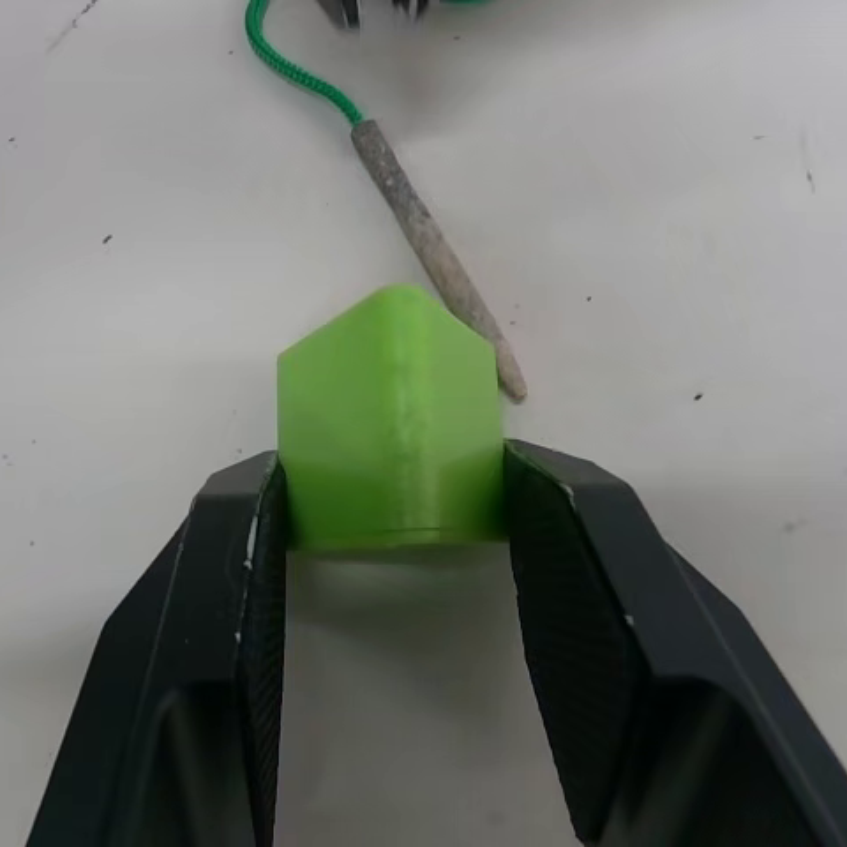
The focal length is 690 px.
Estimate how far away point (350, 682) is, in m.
0.092
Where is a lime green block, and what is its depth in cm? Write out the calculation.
Position in the image: (390, 419)
Opposite edges: (381, 290), (397, 544)
Size in the image = √((397 - 381)² + (544 - 290)²) = 255 px
Real size ≈ 2.9 cm
Depth = focal length · real size / size in the image = 690 · 2.9 / 255 = 7.8 cm
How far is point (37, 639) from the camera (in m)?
0.100
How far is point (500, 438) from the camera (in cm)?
9.4
